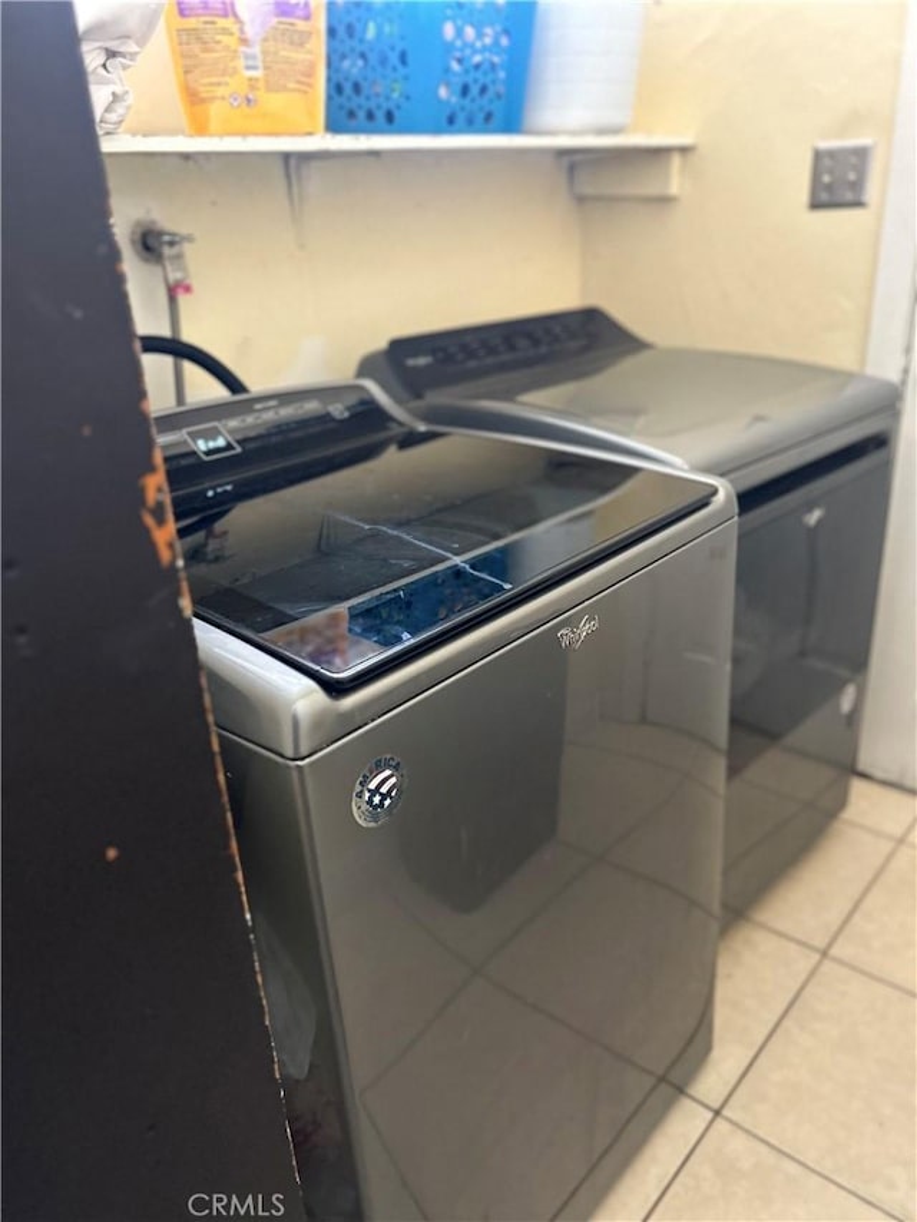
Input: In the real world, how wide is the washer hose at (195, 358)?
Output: 0.03m
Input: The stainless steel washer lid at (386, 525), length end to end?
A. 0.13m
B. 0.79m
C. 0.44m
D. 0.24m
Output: B. 0.79m
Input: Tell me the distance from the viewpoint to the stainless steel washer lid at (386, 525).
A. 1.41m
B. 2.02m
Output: B. 2.02m
